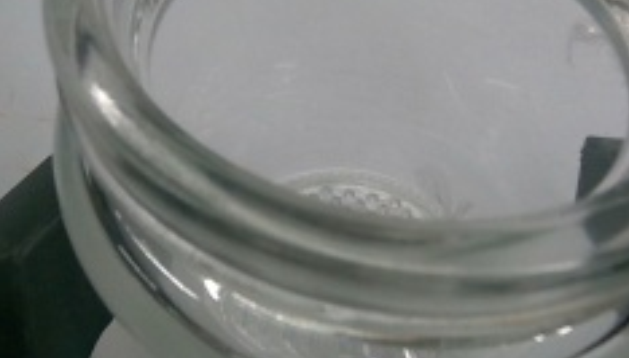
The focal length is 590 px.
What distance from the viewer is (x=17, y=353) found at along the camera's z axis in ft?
0.22

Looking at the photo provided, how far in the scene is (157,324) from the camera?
72mm

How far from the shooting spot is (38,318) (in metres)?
0.07

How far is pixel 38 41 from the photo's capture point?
0.773 ft

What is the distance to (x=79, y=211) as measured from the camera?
0.243 feet

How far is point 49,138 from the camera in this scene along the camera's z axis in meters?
0.21

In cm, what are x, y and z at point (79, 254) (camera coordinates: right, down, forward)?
(-3.0, 0.9, 7.4)

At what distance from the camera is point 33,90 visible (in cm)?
22.2

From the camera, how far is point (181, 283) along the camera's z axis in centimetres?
7.3

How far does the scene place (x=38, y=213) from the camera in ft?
0.23
